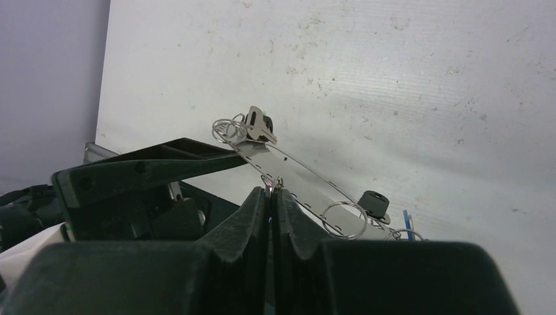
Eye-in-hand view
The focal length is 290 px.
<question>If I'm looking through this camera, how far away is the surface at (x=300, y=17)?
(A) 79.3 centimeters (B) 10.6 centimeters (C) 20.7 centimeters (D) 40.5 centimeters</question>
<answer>(D)</answer>
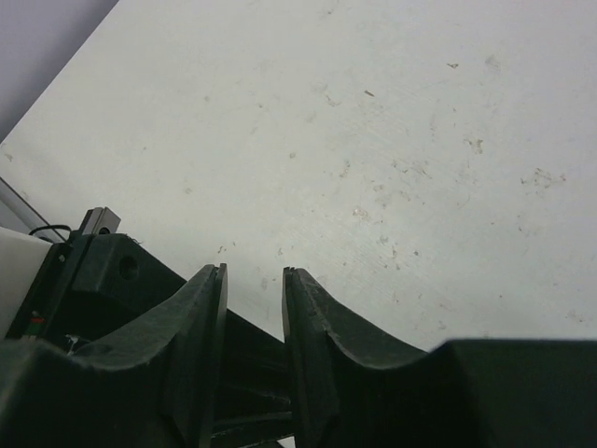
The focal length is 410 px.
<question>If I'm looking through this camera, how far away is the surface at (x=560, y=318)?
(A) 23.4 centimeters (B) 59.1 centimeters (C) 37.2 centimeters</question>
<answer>(C)</answer>
